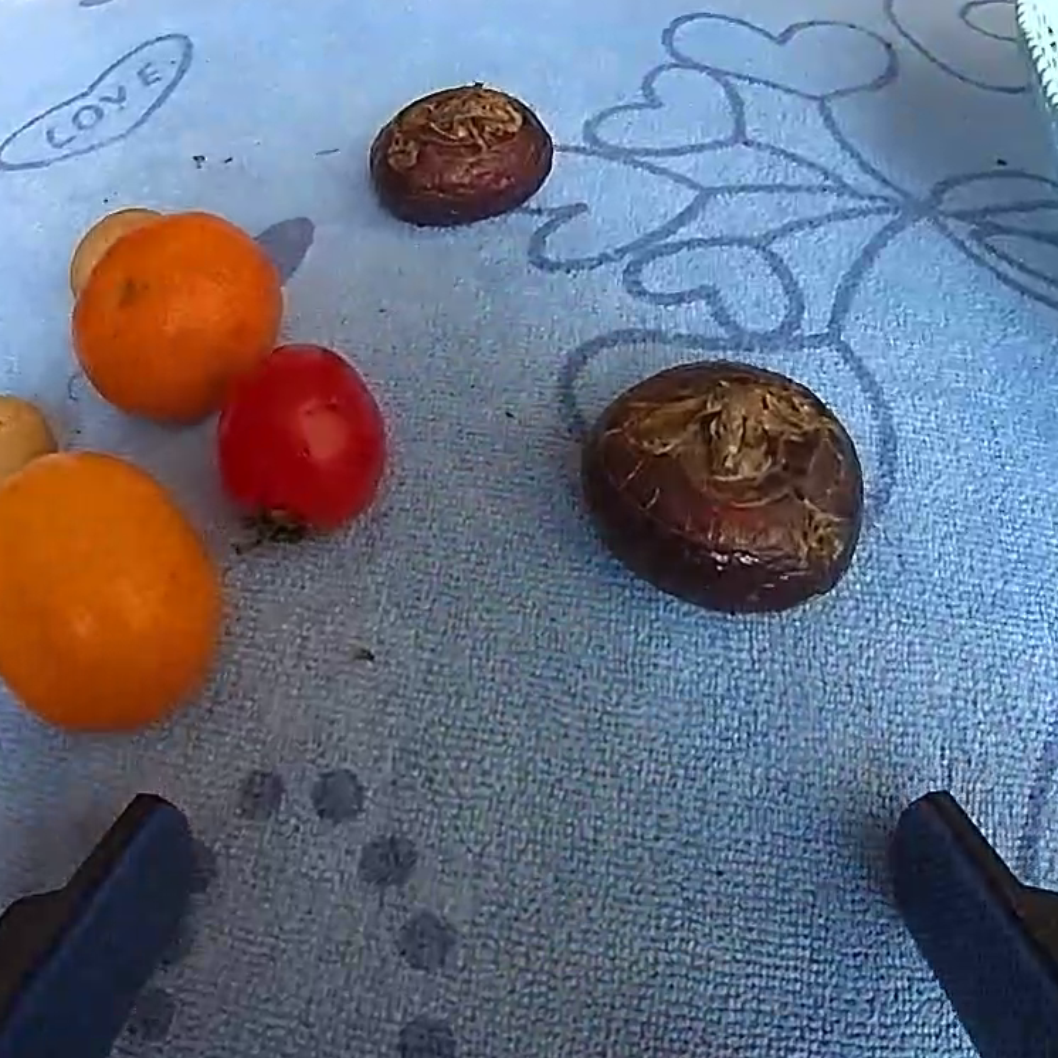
| the dark fruit at (719, 481) physical width | 0.04m |
| range to the dark fruit at (719, 481) | 0.12m |
| range the blue worktop at (685, 837) to the dark fruit at (719, 481) | 0.05m |
